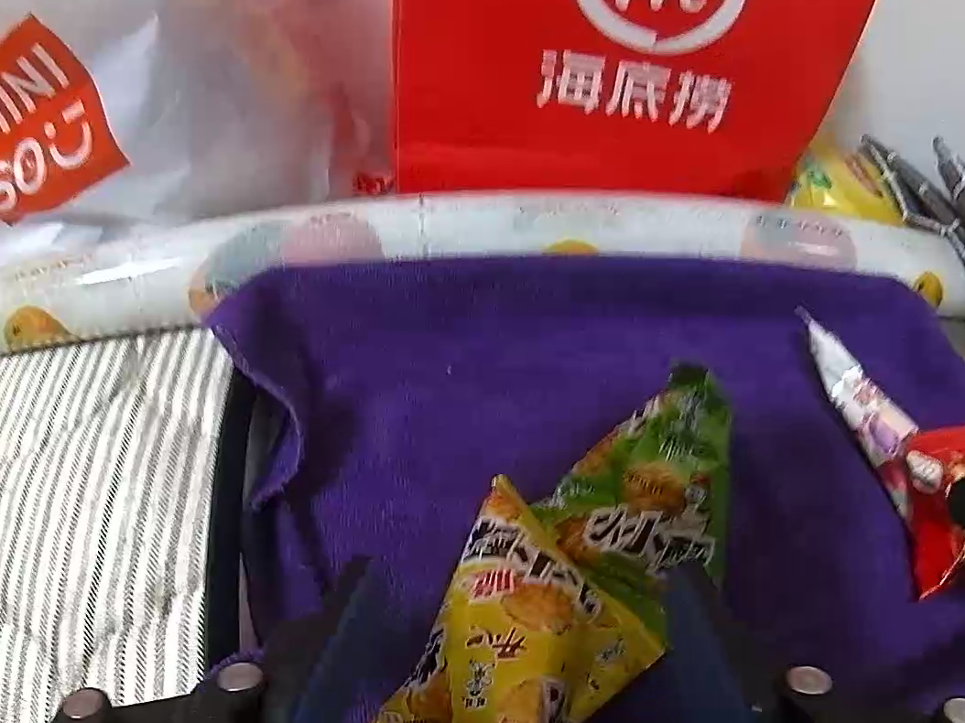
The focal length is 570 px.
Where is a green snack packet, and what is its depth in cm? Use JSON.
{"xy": [642, 504], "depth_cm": 15.4}
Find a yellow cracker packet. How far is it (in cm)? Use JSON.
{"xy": [530, 645], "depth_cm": 11.7}
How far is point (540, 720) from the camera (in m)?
0.109
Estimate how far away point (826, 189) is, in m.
0.305
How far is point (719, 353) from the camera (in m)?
0.243
